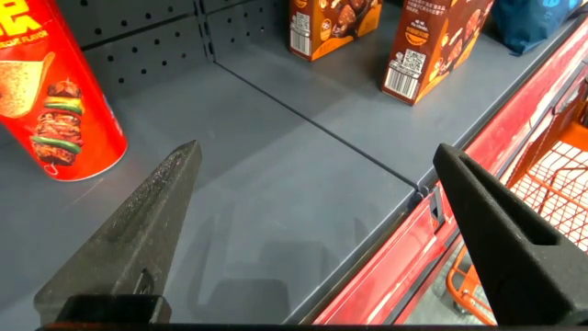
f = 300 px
**Which has more distance from the camera: the point at (342,24) or the grey shelf seen at (303,156)?**
The point at (342,24).

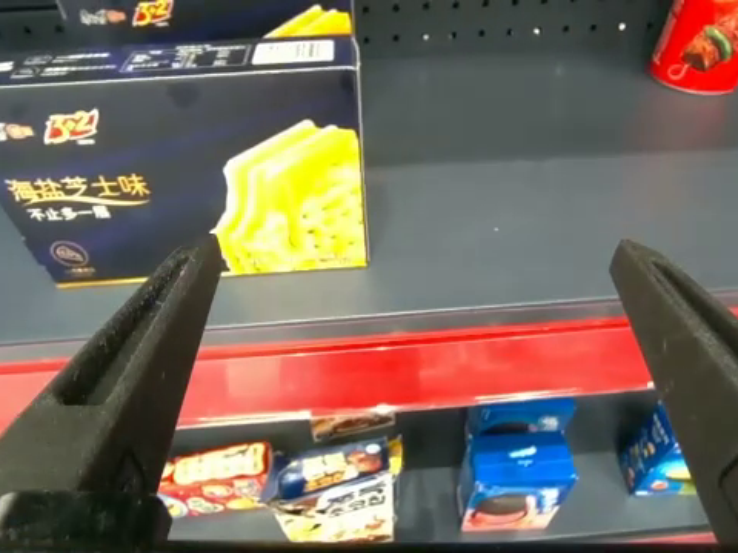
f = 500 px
**Which has more distance from the camera: the point at (352,334) or the point at (605,238)?**
The point at (605,238).

